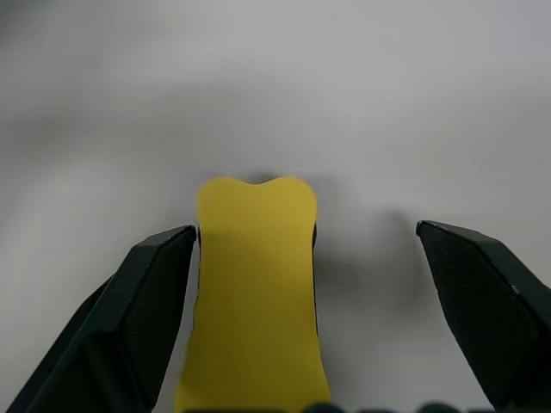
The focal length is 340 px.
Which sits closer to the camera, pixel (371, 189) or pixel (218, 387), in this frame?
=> Pixel (218, 387).
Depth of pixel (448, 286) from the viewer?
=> 9 centimeters.
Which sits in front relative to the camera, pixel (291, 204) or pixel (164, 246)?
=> Pixel (164, 246).
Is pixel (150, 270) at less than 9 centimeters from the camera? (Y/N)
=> Y.
